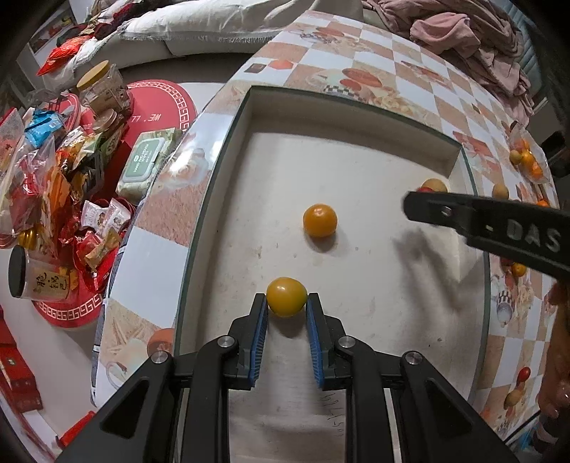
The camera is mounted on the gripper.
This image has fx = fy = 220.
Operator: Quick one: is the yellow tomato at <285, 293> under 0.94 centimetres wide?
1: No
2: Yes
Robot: 1
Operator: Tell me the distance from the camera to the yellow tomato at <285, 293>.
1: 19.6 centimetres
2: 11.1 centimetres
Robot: 2
